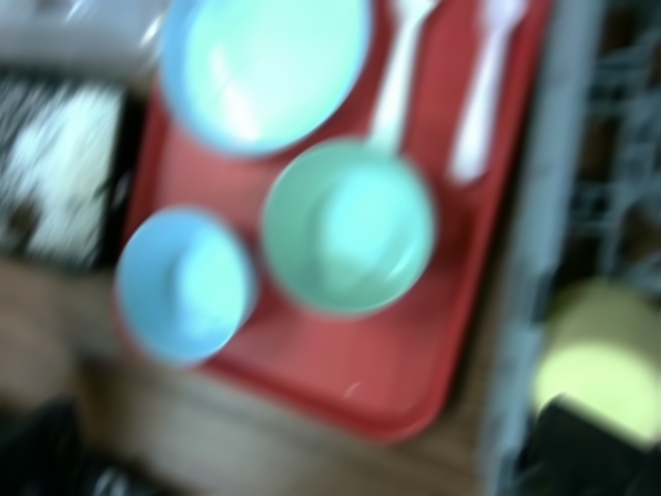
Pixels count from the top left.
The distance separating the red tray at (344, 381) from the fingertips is 11.3 in.
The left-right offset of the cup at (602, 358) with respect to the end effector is 5.2 in to the right.
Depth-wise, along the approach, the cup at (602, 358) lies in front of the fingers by 4.1 in.
